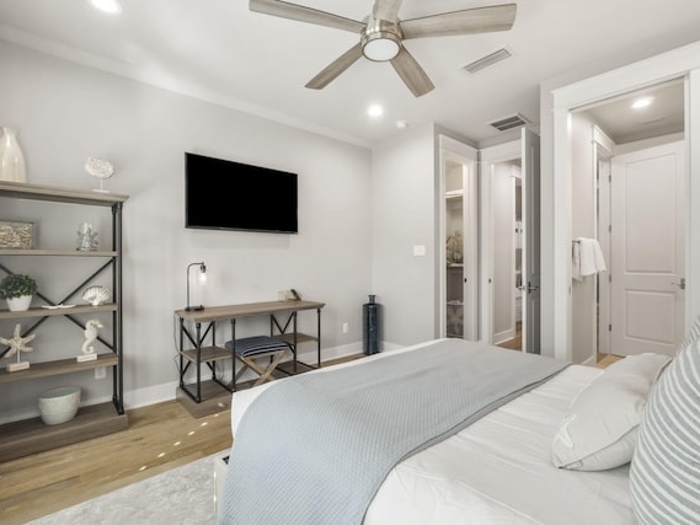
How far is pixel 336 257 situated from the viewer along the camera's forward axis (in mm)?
4216

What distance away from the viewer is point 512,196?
16.3ft

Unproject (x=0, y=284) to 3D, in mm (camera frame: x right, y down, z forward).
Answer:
(-2125, 136, 2266)

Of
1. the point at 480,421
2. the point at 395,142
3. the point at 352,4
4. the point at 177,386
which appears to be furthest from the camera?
the point at 395,142

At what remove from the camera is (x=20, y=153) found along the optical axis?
2.36 metres

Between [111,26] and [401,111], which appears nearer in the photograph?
[111,26]

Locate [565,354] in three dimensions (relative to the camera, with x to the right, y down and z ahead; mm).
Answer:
(1723, 737, 2738)

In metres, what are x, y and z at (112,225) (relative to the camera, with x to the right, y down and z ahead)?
(-1.80, -0.28, 2.79)

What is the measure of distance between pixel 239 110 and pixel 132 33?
1.09m

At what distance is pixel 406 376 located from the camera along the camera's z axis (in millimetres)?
1559

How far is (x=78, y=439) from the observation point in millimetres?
2360

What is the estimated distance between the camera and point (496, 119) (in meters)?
3.72

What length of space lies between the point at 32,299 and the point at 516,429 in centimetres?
304

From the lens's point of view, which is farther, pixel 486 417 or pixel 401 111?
pixel 401 111

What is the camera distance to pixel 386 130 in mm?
4117

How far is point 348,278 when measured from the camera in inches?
170

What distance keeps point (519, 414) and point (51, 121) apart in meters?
3.40

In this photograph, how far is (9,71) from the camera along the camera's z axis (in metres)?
2.47

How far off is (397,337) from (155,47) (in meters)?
3.55

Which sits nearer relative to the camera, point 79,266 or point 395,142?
point 79,266

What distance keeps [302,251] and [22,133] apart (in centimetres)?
234

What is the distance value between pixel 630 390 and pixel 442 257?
9.83 ft

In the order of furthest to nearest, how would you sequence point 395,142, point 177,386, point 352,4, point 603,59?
1. point 395,142
2. point 177,386
3. point 603,59
4. point 352,4
